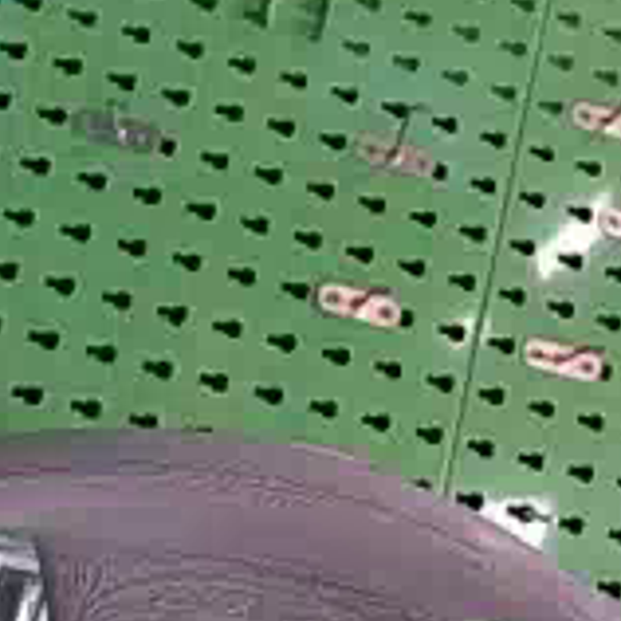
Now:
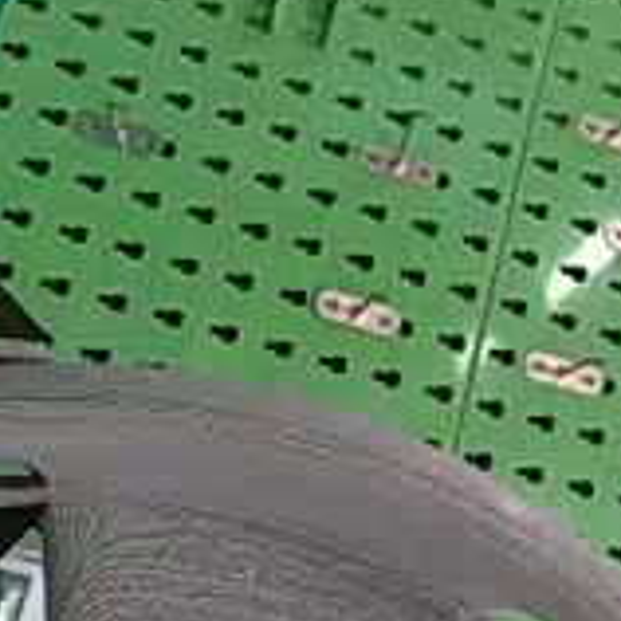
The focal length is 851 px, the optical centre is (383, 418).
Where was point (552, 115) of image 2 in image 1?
[546, 103]
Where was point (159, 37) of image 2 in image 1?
[155, 33]
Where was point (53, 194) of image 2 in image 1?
[54, 193]
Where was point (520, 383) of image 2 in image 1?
[520, 370]
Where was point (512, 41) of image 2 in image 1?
[506, 29]
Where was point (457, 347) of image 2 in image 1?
[457, 337]
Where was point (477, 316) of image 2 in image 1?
[476, 305]
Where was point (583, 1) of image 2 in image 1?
out of view
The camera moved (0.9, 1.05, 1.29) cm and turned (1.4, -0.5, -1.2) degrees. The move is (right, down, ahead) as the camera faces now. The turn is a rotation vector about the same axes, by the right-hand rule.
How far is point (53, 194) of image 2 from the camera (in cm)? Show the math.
Match in image 1: (54, 193)
Lens distortion: small
With the camera's turn undone = (54, 193) rotated by (-1.4, 0.5, 1.2) degrees = (69, 209)
Parallax in x = 69 - 53 = 16 px
Pixels from centre = 69 - 383 = -314 px
Depth = (focal length * move right - pixels from centre * move ahead) / parallax = (851 * 0.9 - (-314) * 1.29) / 16 = (765.9 - (-405.06)) / 16 = 1170.96 / 16 = 73.2 cm
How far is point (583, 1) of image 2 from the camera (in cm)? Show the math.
Match in image 1: out of view, so can't triangulate
Depth ≈ 85.1 cm
